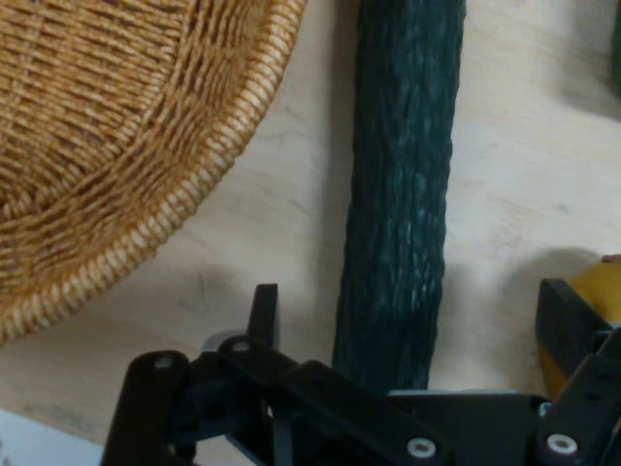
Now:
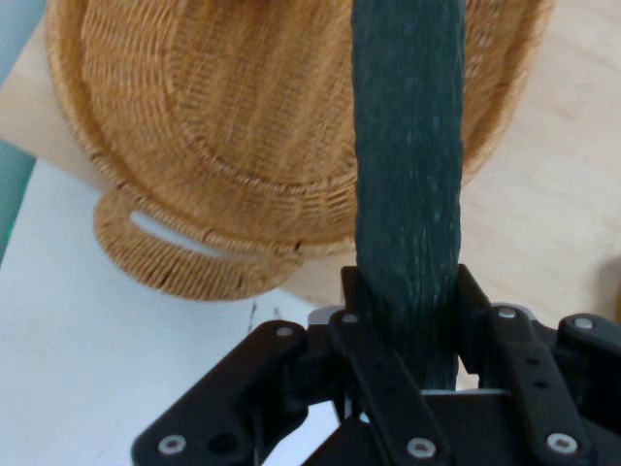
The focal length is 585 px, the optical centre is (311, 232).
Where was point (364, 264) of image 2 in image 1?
moved
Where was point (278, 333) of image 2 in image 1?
on the gripper
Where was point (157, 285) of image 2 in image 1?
out of view
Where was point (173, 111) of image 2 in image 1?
out of view
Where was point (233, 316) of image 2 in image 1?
out of view
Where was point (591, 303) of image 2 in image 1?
[493, 338]
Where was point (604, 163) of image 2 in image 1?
[484, 114]
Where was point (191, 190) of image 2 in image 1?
out of view
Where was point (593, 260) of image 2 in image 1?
[487, 270]
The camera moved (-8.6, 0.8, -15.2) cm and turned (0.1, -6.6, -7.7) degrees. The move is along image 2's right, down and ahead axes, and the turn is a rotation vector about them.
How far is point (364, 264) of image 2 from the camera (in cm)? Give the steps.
In image 1: it moved, so can't triangulate
Estimated depth ≈ 17.9 cm
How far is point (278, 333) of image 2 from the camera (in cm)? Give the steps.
In image 1: it moves with the camera, so can't triangulate
Estimated depth ≈ 14.5 cm
